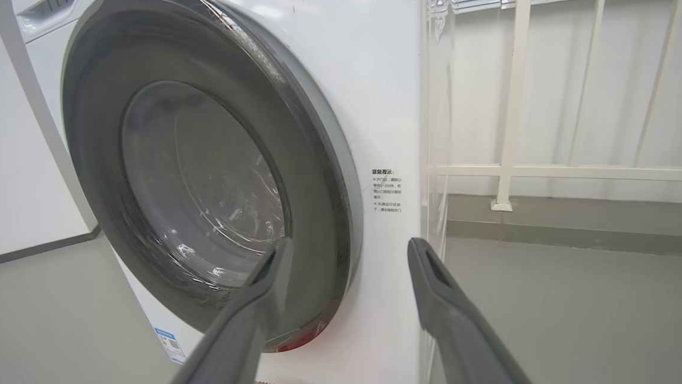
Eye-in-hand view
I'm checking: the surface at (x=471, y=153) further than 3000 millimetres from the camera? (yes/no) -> No
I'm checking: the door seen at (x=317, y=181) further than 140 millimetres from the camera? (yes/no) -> Yes
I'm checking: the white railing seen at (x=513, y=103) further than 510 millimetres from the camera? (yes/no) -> Yes
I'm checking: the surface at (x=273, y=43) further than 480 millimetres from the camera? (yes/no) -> No
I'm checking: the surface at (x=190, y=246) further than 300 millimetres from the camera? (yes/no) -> Yes
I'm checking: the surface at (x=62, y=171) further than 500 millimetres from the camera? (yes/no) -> Yes
